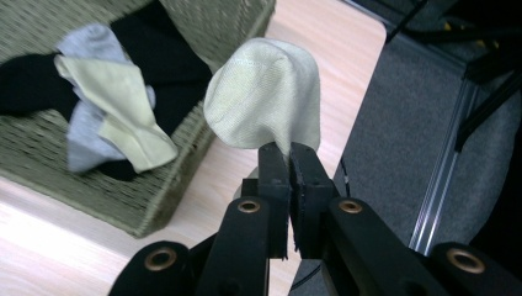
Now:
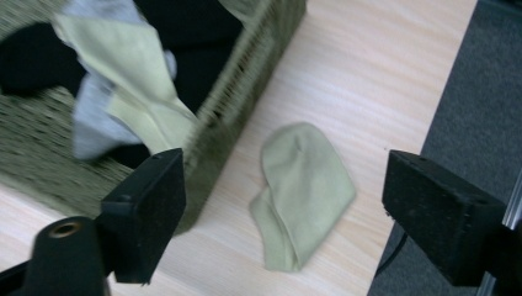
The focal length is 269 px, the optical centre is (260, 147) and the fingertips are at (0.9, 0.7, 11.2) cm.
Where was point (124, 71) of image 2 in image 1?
[115, 102]
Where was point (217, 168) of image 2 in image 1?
[188, 180]
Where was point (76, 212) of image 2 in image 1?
[97, 213]
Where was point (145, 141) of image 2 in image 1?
[129, 158]
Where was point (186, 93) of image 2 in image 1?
[163, 120]
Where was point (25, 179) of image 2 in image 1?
[53, 189]
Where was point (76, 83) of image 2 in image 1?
[70, 108]
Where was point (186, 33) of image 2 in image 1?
[164, 73]
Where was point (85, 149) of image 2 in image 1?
[78, 164]
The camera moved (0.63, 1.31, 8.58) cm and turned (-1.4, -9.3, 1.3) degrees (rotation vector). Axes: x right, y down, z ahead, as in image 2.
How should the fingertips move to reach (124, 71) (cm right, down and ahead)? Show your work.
Same point in image 1: (115, 102)
Lens distortion: small
Without the rotation = (115, 102) rotated by (1.4, 9.3, -1.3) degrees = (166, 101)
Parallax in x = 166 − 124 = 42 px
Pixels from centre = 166 − 260 = -94 px
Depth = (focal length × move right − pixels from centre × move ahead) ÷ parallax = (269 × 0.63 − (-94) × 8.58) ÷ 42 = (169.47 − (-806.52)) ÷ 42 = 975.99 ÷ 42 = 23.2 cm
Right of the camera = (x − centre x) × depth ÷ focal length = (124 − 260) × 23.2 ÷ 269 = -11.7 cm
Down from the camera = (y − centre y) × depth ÷ focal length = (71 − 147) × 23.2 ÷ 269 = -6.6 cm
Offset = (right, down, depth) − fingertips = (-11.7, -6.6, 23.2) − (0.9, 0.7, 11.2) = (-12.6, -7.3, 12.0) cm
Between the fingers? no
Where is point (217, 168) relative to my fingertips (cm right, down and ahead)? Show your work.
Same point in image 1: (188, 180)
Lens distortion: small
Without the rotation = (188, 180) rotated by (1.4, 9.3, -1.3) degrees = (234, 174)
Parallax in x = 234 − 217 = 17 px
Pixels from centre = 234 − 260 = -26 px
Depth = (focal length × move right − pixels from centre × move ahead) ÷ parallax = (269 × 0.63 − (-26) × 8.58) ÷ 17 = (169.47 − (-223.08)) ÷ 17 = 392.55 ÷ 17 = 23.1 cm
Right of the camera = (x − centre x) × depth ÷ focal length = (217 − 260) × 23.1 ÷ 269 = -3.7 cm
Down from the camera = (y − centre y) × depth ÷ focal length = (168 − 147) × 23.1 ÷ 269 = 1.8 cm
Offset = (right, down, depth) − fingertips = (-3.7, 1.8, 23.1) − (0.9, 0.7, 11.2) = (-4.6, 1.1, 11.9) cm
Between the fingers? no
